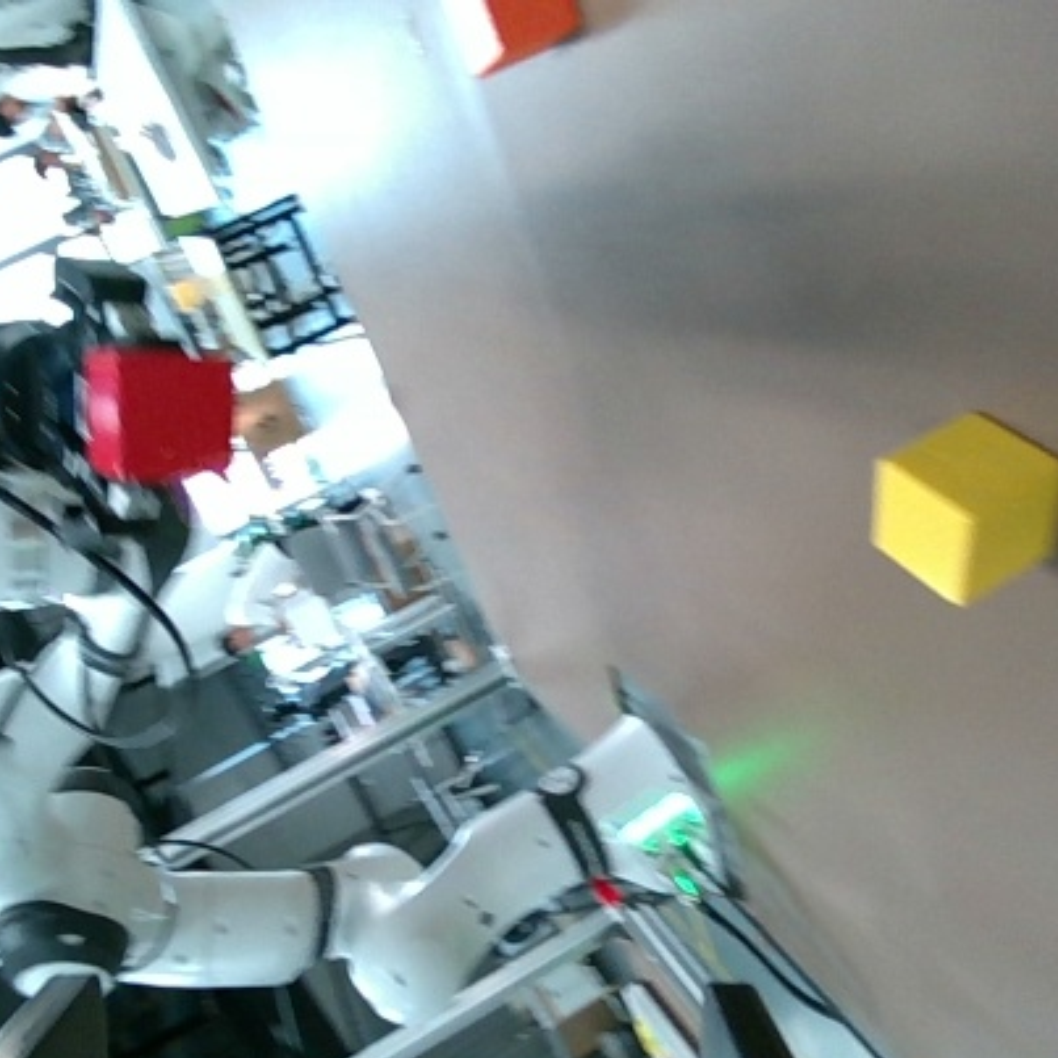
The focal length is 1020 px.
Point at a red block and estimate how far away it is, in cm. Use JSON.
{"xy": [156, 405], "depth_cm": 44.6}
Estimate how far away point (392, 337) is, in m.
1.282
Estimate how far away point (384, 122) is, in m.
0.902
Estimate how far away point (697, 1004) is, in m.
1.400
